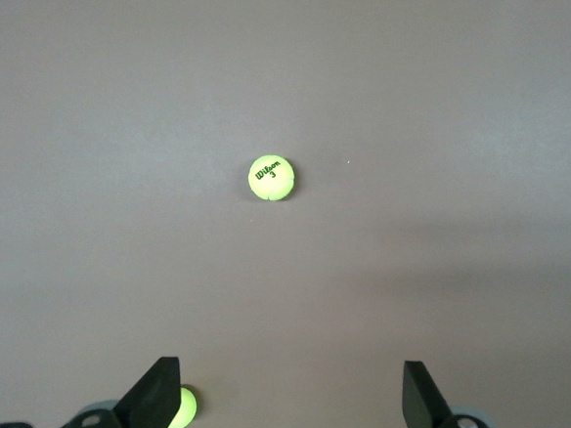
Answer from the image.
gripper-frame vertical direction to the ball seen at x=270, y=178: up
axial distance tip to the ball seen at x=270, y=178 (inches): 15.6
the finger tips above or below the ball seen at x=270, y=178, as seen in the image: below
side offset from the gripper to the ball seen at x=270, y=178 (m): 0.057 left
